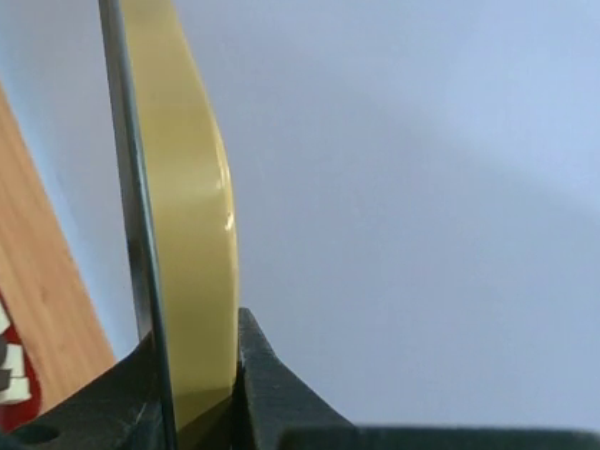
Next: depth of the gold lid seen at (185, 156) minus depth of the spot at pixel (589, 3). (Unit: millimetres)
-557 mm
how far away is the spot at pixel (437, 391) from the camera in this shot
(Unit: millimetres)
760 mm
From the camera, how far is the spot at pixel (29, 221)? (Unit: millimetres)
612 mm
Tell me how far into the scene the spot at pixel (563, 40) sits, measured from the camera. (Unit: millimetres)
645 mm
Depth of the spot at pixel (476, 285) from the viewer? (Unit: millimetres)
720 mm
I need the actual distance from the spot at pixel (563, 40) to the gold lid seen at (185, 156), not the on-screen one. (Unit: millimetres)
654 mm
